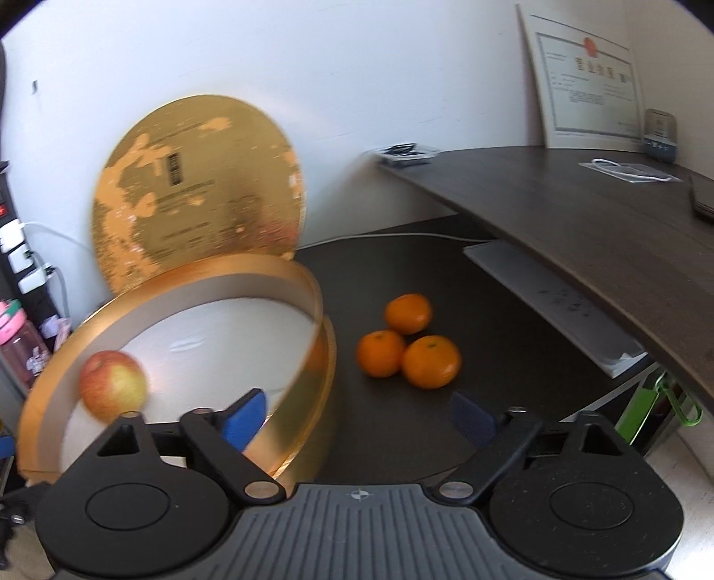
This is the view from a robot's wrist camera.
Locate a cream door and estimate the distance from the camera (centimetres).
No cream door in view.

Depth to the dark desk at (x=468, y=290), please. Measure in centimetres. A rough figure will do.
40

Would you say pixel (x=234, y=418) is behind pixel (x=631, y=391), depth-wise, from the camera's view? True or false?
False.

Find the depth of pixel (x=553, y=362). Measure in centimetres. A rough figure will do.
28

